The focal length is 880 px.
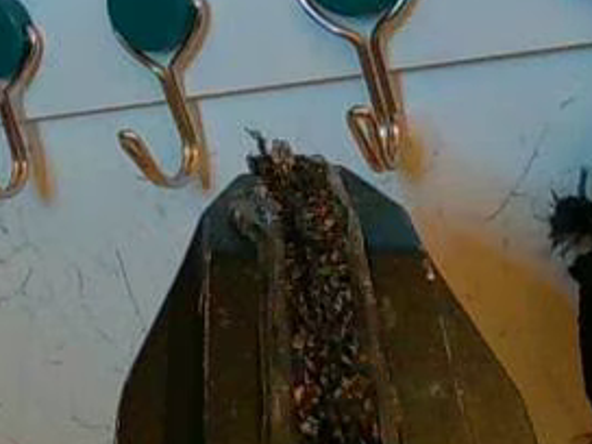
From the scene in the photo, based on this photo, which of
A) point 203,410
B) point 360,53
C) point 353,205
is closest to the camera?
point 203,410

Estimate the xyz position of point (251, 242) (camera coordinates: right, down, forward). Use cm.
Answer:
(-0.5, 0.2, 9.1)

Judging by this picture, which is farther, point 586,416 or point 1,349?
point 1,349

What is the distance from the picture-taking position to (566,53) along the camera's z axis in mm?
139

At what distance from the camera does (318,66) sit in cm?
15.5

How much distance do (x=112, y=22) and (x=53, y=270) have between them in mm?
65

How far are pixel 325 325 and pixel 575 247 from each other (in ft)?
0.258

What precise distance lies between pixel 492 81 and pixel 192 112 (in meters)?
0.058

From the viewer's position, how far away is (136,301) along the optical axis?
19.5 centimetres

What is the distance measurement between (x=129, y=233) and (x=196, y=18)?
5.3cm

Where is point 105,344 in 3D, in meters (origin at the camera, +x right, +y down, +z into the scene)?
(-0.044, 0.028, 0.203)

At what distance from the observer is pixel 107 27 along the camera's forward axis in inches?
6.75

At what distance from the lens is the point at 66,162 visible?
19.1 cm

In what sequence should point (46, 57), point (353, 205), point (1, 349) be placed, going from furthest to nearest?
point (1, 349)
point (46, 57)
point (353, 205)

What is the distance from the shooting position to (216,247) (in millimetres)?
92

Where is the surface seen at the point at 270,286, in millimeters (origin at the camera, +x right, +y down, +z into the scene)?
(-3, 6, 86)

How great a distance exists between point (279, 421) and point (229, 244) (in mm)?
22

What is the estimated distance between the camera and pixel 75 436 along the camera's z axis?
0.217 metres

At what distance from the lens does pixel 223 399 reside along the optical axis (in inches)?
3.01

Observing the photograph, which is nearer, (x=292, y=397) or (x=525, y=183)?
(x=292, y=397)

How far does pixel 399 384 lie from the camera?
0.259 ft

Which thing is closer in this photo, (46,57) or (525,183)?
(525,183)

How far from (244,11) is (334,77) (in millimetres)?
21
